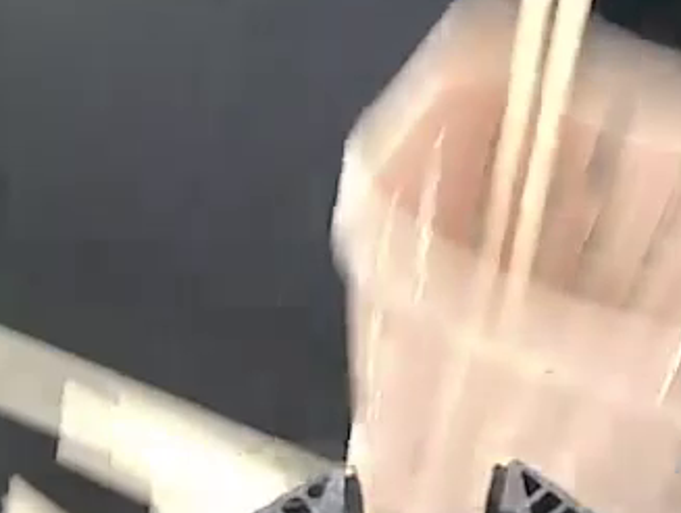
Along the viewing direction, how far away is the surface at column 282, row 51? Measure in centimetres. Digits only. 38.9
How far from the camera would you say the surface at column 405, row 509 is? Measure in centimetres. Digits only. 29.4
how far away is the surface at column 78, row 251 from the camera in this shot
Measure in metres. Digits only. 0.345
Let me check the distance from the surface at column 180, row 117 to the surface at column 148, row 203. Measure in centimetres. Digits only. 3.9
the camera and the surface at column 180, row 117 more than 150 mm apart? yes
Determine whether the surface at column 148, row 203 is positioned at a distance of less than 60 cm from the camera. yes
